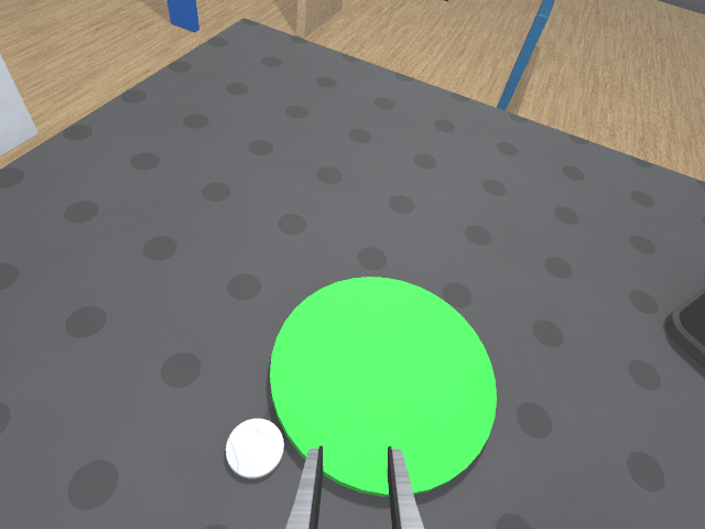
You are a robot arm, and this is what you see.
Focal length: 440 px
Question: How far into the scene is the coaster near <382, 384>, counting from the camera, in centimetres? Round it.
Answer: 16 centimetres

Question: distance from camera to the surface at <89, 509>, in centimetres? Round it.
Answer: 13 centimetres

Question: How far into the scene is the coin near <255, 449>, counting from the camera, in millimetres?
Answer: 146 millimetres

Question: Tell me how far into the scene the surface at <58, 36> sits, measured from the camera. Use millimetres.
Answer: 1988 millimetres

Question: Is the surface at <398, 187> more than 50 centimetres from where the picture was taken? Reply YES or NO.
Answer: NO

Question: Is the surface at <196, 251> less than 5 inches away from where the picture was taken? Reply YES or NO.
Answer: NO

